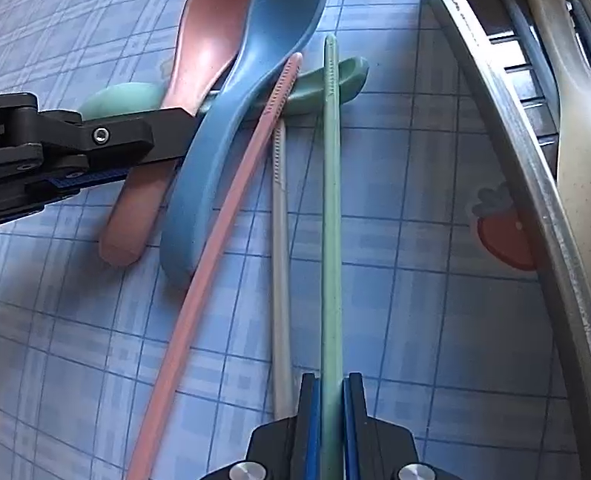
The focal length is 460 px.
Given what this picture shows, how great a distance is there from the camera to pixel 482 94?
0.443 ft

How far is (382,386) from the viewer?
12.6 centimetres

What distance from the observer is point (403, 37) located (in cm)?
16.4

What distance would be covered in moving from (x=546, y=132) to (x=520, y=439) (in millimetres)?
99

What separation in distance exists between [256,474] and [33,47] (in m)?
0.308

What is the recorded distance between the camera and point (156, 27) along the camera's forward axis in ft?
0.700

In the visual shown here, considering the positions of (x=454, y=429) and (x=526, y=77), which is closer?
(x=454, y=429)

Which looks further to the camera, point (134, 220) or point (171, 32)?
point (171, 32)

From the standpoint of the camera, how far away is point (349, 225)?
0.145m

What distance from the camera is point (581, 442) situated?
0.098m

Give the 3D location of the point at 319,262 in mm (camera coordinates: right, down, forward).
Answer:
(8, 7, 144)

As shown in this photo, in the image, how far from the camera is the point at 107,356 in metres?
0.158

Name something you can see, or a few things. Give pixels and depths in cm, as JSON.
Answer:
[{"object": "green chopstick", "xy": [330, 221], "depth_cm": 13.2}, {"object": "blue spoon", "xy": [258, 73], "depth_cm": 16.0}, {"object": "pink chopstick", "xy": [213, 236], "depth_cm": 14.6}, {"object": "pink spoon", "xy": [206, 28], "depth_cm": 16.9}, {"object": "beige chopstick", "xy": [284, 295], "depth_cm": 14.2}]

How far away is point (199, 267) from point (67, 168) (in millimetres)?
54

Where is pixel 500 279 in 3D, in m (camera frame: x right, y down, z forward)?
(0.061, 0.011, 0.125)

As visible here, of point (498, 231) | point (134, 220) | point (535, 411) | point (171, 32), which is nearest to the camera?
point (535, 411)

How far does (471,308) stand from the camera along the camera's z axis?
12.5 cm

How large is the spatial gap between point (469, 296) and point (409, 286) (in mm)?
18
